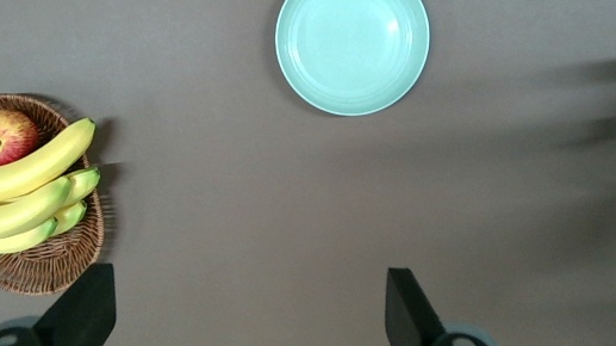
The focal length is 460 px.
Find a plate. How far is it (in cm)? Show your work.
Location: (352, 24)
Endpoints: (275, 37), (429, 37)
Span in pixels = 429 - 275 = 154 px
Physical span ≈ 20.0 cm
Depth = focal length × physical span / span in pixels = 460 × 20.0 / 154 = 59.7 cm
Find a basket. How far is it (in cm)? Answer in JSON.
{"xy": [42, 270], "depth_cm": 64.7}
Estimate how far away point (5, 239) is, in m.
0.56
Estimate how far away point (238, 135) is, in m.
0.64
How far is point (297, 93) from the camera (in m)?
0.63
